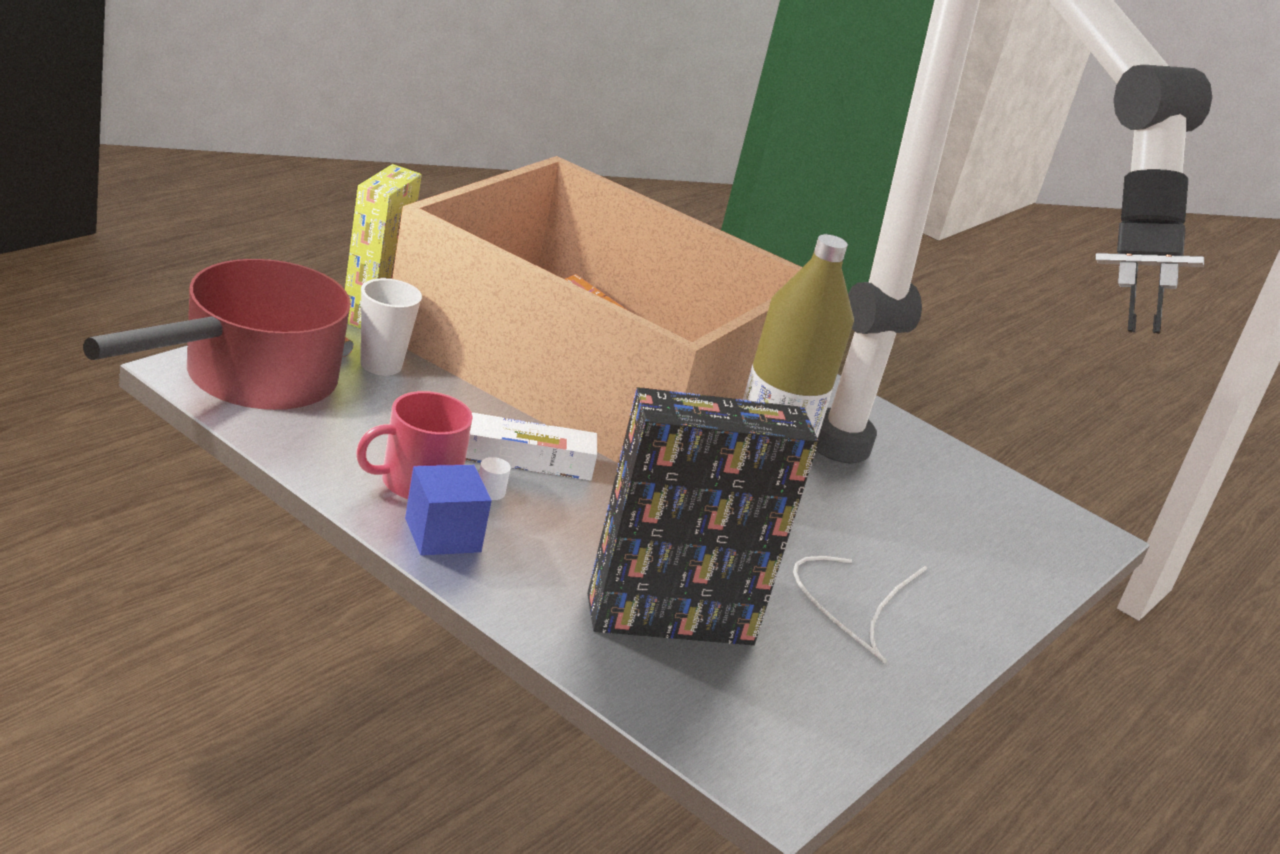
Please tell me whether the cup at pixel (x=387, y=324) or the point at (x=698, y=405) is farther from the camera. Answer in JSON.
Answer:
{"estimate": "cup at pixel (x=387, y=324)"}
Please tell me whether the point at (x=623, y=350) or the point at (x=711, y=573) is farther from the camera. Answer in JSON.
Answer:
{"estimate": "point at (x=623, y=350)"}
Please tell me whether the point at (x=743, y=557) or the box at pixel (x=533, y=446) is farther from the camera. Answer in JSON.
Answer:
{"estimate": "box at pixel (x=533, y=446)"}
